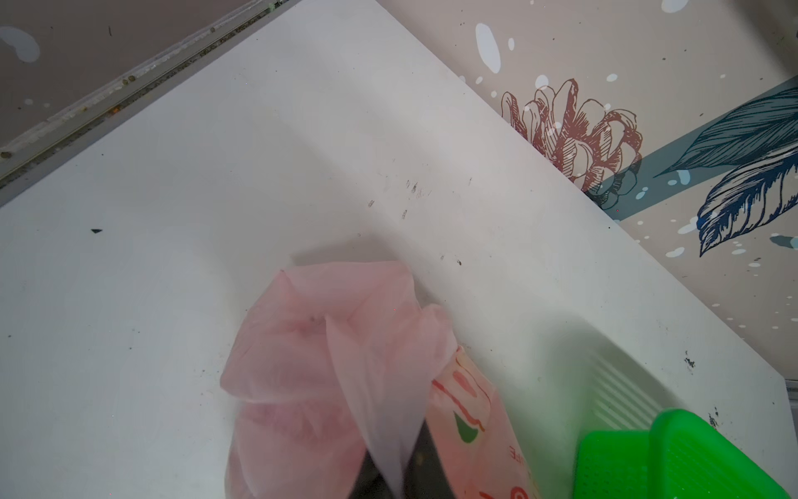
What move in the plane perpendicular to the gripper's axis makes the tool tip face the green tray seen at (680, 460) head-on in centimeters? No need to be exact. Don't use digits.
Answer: right: thirty centimetres; down: twenty-four centimetres
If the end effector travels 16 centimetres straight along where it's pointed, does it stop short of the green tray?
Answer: no
